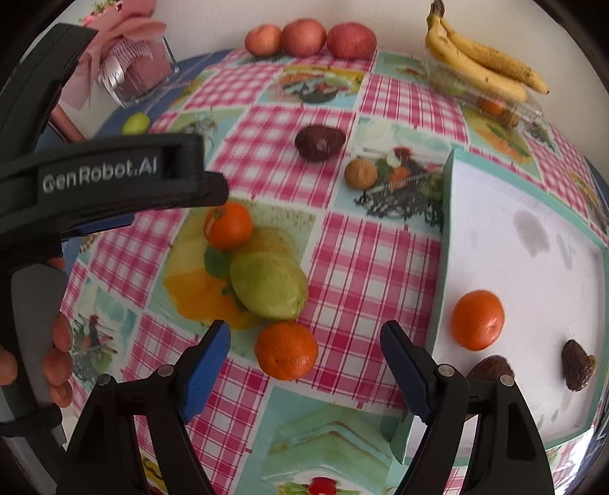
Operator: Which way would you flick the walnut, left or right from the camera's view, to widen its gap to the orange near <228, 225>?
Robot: right
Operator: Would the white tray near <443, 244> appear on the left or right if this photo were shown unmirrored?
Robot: right
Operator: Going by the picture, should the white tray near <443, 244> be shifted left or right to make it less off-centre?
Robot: left
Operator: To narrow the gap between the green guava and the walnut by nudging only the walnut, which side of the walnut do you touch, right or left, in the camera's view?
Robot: right
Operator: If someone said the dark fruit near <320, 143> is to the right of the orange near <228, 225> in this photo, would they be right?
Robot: yes
